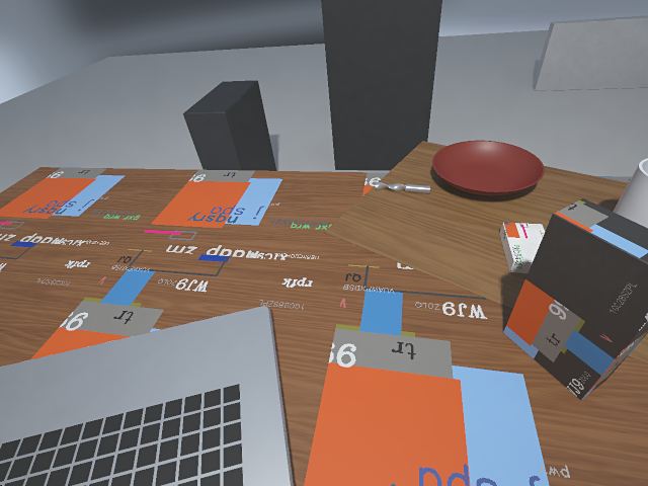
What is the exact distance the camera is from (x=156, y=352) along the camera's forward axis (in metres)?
0.394

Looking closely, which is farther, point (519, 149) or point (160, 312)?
point (519, 149)

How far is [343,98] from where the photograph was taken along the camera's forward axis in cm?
176.4

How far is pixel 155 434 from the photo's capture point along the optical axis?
0.325m

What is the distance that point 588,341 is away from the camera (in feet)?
0.961

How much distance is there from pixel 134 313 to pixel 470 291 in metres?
0.429

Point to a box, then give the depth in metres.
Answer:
(520, 244), 0.453 metres

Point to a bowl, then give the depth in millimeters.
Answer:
(488, 167), 631 millimeters

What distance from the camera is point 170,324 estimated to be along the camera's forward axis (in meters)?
0.437

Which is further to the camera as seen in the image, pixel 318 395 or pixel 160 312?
pixel 160 312

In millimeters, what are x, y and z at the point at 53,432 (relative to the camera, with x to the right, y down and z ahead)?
(-259, 182, 336)

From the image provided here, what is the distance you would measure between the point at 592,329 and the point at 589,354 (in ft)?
0.091

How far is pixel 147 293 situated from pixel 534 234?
0.527 metres

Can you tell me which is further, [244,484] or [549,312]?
[549,312]

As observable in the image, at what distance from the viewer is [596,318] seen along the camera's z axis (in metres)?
0.278

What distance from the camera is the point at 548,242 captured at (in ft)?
0.955

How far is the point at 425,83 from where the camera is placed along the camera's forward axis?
1644 millimetres

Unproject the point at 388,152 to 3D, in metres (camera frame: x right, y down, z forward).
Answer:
(0.349, -0.492, 1.908)

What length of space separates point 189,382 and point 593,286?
37.5 centimetres
